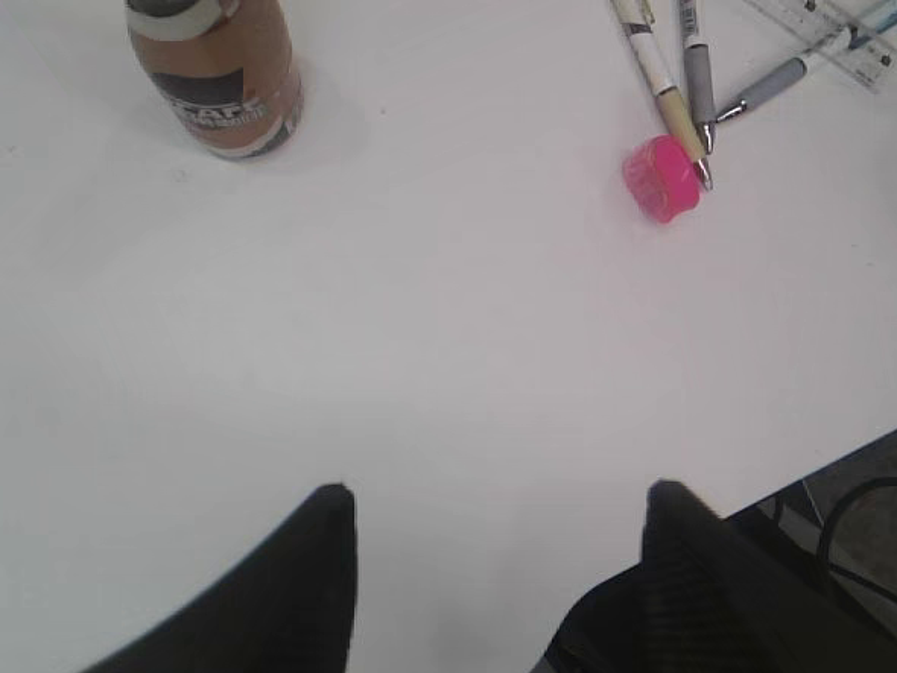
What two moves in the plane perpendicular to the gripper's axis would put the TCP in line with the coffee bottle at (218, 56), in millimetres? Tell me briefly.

Shift 99 millimetres left and 71 millimetres up.

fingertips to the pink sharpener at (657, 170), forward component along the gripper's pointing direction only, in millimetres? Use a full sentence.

The remaining forward travel before the fingers are even with the pink sharpener at (657, 170) is 257 millimetres.

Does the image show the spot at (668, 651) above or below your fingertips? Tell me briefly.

In the image, the spot at (668, 651) is below the fingertips.

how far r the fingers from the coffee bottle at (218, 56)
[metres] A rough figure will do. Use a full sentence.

Distance from the claw tips to the coffee bottle at (218, 56) is estimated at 0.22 metres.

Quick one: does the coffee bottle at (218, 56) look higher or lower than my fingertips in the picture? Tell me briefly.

The coffee bottle at (218, 56) is higher in the picture.

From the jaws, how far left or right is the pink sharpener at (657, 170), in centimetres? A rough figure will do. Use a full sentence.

The side-to-side move that centers the gripper on the pink sharpener at (657, 170) is 8 centimetres right.

